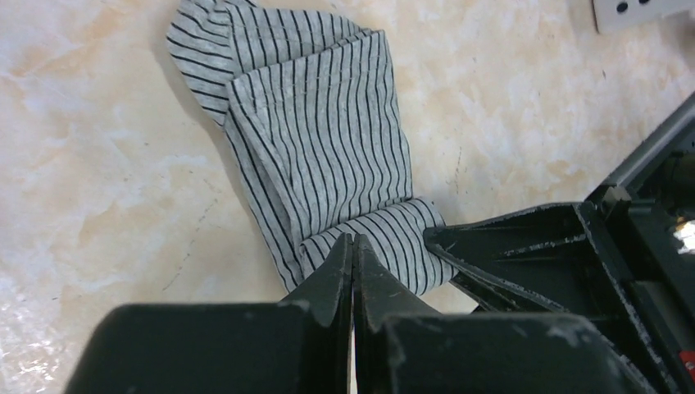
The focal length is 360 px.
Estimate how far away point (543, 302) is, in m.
0.16
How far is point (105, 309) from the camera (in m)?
0.16
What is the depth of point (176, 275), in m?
0.17
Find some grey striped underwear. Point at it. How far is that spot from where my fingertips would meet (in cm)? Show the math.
Where the fingertips would meet: pixel (353, 243), depth ~ 14.9 cm
Grey striped underwear: pixel (328, 147), depth ~ 19.2 cm
Forward = object depth - fingertip depth = 19.2 - 14.9 = 4.3 cm
Right of the fingertips ~ -1.4 cm
Down from the fingertips ~ -4.6 cm
Distance = sqrt(forward**2 + right**2 + down**2) = sqrt(4.3**2 + (-1.4)**2 + (-4.6)**2) = 6.5 cm
